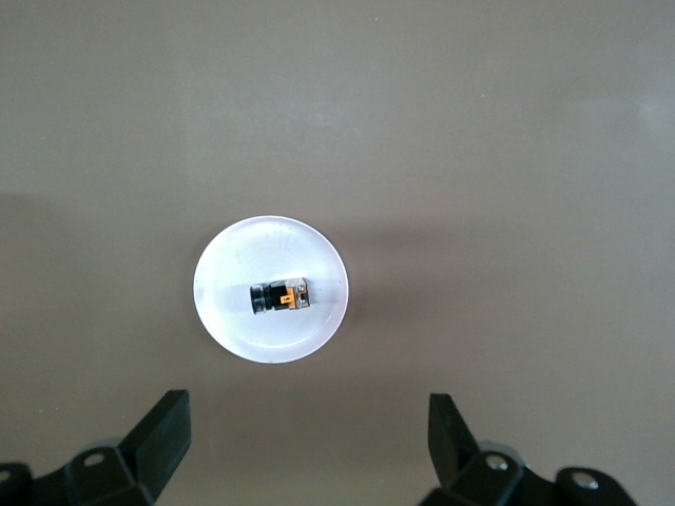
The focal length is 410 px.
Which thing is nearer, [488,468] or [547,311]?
[488,468]

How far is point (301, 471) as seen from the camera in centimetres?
56.2

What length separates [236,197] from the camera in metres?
0.487

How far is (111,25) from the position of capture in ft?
1.453

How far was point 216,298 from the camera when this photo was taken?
50.5 centimetres

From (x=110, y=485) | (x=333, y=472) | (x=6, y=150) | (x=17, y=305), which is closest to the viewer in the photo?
(x=110, y=485)

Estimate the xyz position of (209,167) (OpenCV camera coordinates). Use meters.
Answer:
(-0.153, -0.103, 0.478)

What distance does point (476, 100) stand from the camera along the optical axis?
0.478 metres

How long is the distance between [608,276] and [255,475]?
54.4 cm

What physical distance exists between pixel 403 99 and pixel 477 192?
143 mm

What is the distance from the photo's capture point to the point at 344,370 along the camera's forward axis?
53.6 cm

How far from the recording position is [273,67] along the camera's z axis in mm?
460

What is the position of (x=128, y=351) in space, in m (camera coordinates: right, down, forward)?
(-0.270, 0.123, 0.516)

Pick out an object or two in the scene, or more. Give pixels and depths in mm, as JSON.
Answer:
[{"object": "switch", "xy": [280, 296], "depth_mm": 474}, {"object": "plate", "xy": [237, 264], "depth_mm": 499}]

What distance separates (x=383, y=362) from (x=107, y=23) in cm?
51.1

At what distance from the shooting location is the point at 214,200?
486 mm

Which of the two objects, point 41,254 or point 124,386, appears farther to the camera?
point 124,386

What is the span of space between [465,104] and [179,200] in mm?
356
